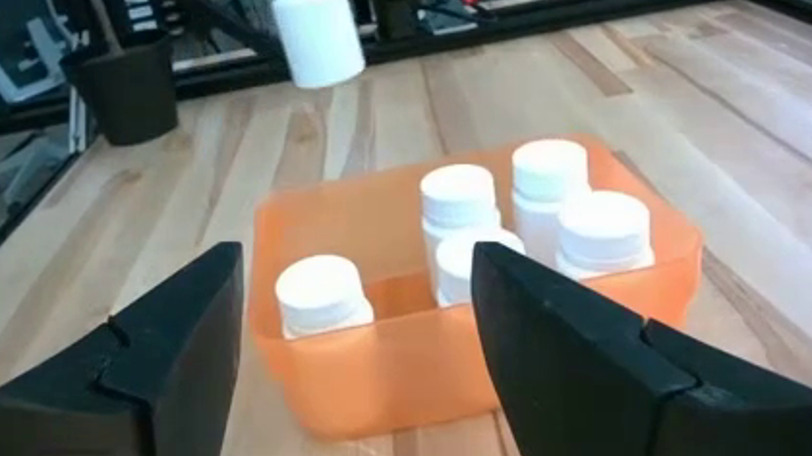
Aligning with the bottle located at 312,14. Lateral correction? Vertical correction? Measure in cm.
1.2 centimetres left, 1.7 centimetres up
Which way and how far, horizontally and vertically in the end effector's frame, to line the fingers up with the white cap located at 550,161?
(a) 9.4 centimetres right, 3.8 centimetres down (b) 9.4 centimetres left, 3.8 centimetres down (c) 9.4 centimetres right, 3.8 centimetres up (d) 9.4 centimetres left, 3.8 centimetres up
a
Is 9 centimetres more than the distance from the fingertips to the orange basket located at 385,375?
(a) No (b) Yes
a
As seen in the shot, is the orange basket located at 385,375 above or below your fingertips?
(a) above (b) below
b
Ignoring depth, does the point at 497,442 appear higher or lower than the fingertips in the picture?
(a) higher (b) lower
b
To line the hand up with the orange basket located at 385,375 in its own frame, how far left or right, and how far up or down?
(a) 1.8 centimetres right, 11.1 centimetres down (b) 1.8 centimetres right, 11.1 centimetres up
a
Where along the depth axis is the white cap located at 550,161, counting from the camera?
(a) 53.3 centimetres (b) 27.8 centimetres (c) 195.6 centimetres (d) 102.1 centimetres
b
